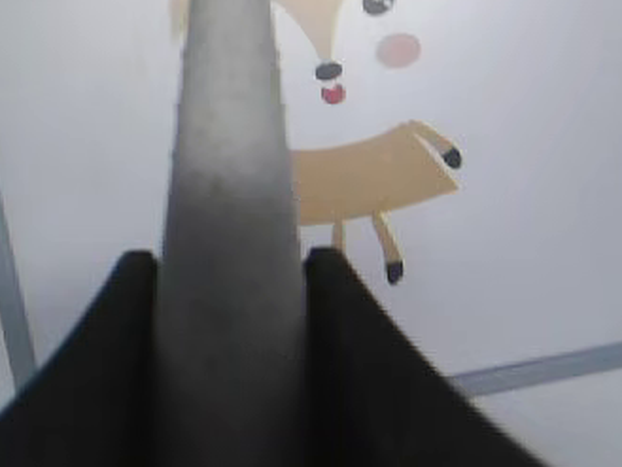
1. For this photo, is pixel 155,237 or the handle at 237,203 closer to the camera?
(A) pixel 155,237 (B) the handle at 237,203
(B) the handle at 237,203
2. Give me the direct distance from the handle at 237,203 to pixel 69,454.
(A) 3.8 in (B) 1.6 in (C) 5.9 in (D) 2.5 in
(B) 1.6 in
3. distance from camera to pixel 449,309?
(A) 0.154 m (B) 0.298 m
(B) 0.298 m
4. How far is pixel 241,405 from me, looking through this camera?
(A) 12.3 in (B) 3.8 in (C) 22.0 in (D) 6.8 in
(B) 3.8 in
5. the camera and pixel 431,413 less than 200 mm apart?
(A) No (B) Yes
(B) Yes
